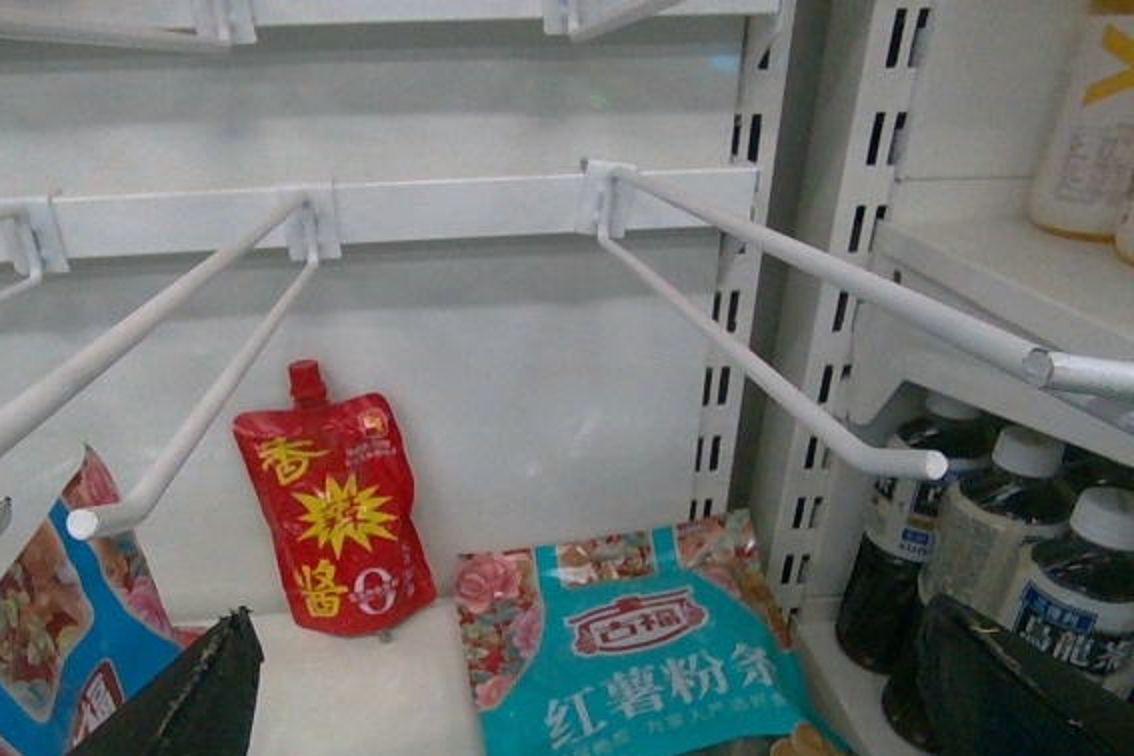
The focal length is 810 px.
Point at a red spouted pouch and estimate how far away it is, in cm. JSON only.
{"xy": [331, 477], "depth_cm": 47.9}
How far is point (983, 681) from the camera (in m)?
0.088
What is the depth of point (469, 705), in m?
0.463
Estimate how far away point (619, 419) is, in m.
0.503
